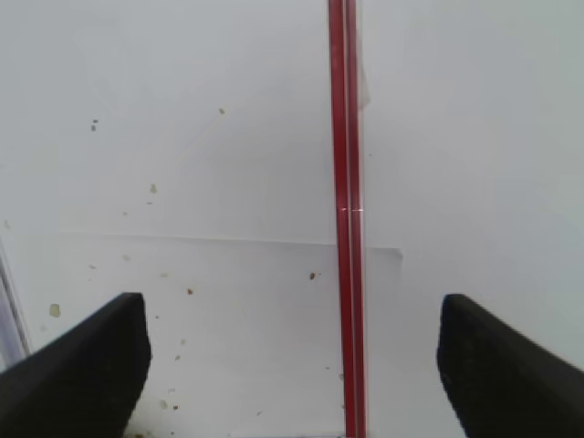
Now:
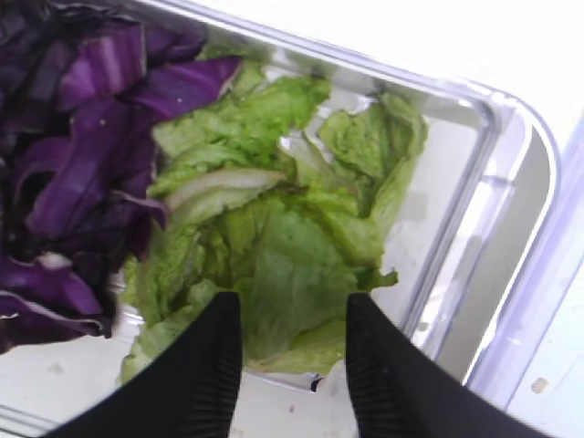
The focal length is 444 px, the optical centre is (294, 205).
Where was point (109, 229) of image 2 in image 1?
out of view
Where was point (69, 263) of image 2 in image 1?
out of view
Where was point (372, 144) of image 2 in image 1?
out of view
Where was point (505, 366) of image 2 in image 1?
[13, 299]
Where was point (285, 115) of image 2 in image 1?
out of view
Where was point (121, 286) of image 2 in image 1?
out of view
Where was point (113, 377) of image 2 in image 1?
out of view
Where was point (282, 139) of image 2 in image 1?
out of view
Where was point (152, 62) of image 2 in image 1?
out of view
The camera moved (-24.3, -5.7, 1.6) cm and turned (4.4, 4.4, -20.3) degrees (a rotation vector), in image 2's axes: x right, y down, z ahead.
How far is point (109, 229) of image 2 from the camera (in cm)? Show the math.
Same point in image 1: out of view, so can't triangulate
Depth ≈ 14.6 cm
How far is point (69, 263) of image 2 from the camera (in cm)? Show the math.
Same point in image 1: out of view, so can't triangulate
Depth ≈ 15.2 cm
